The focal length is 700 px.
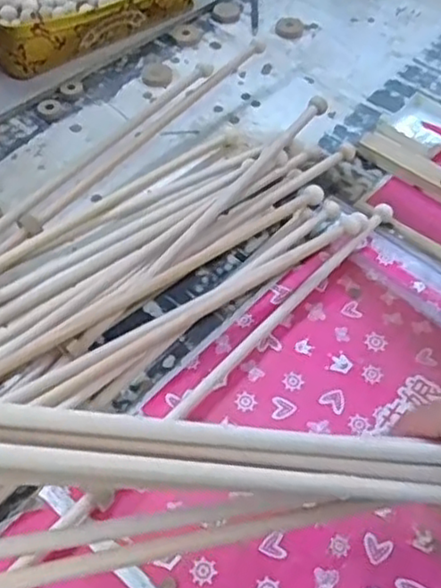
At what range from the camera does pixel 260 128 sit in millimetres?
746

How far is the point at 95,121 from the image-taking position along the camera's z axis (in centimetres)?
74.6

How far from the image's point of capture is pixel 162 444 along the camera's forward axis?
0.339 metres

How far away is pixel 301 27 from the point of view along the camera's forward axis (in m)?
0.860

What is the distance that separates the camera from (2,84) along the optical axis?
76.1 cm

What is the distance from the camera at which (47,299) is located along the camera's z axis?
0.599 metres

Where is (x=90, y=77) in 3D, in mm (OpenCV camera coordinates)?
(-150, -251, 790)

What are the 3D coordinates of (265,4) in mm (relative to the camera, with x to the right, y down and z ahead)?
(59, -382, 890)

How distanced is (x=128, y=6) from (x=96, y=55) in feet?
0.222

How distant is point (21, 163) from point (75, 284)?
0.171 metres

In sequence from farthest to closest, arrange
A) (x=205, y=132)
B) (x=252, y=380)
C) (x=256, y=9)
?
(x=256, y=9)
(x=205, y=132)
(x=252, y=380)

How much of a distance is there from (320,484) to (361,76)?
1.892 ft

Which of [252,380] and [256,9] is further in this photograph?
[256,9]

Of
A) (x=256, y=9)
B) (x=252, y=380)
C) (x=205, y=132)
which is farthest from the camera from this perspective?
(x=256, y=9)

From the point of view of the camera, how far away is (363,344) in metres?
0.579

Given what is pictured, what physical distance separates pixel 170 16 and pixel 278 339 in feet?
1.578

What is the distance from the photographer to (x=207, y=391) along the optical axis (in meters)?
0.552

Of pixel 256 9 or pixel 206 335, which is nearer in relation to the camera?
pixel 206 335

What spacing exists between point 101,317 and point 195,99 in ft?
1.106

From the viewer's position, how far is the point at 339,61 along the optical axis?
821 mm

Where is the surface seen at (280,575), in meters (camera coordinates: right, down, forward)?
(0.040, 0.183, 0.470)

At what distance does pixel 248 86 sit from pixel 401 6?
27.2 centimetres
